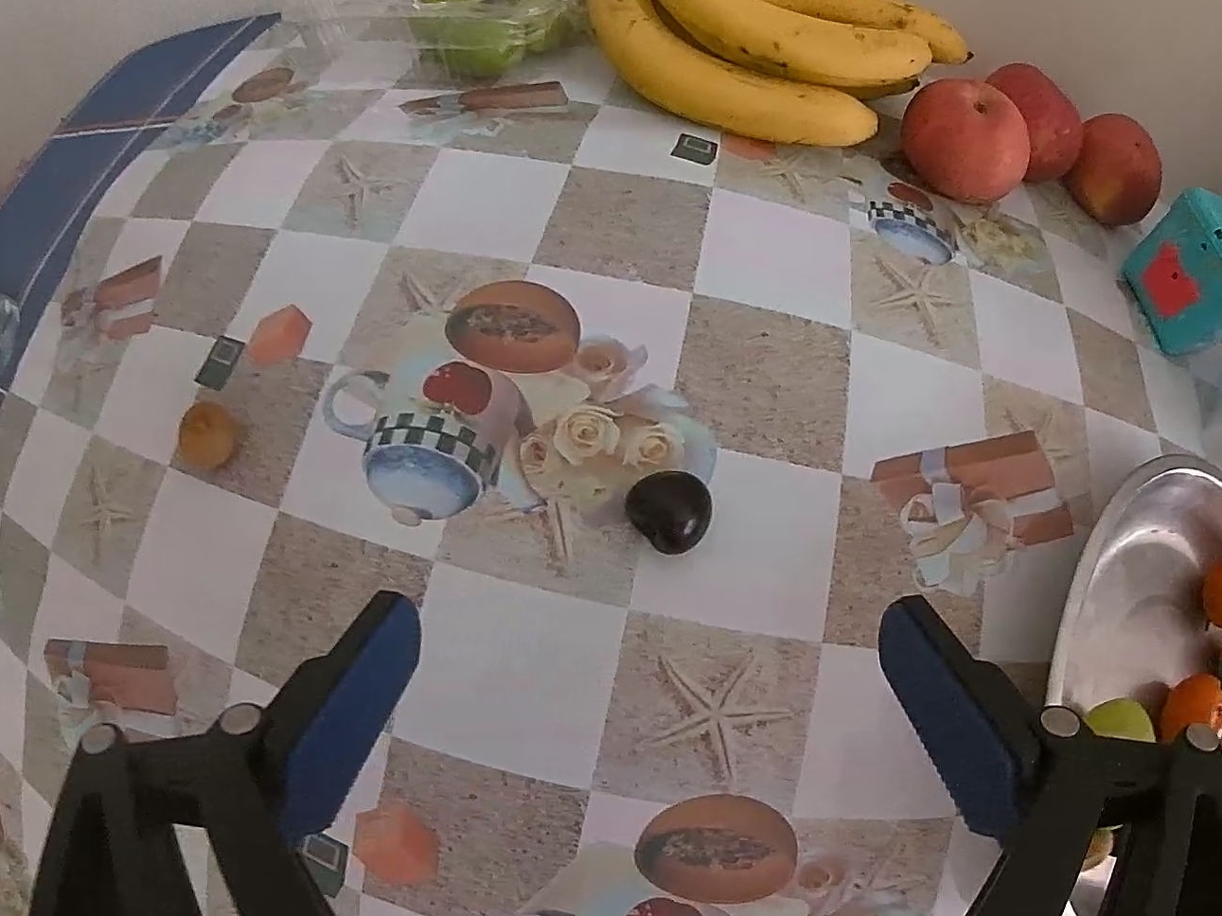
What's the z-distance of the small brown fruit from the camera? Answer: About 6.8 inches.
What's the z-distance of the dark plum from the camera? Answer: About 7.0 inches.
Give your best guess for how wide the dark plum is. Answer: About 1.0 inches.
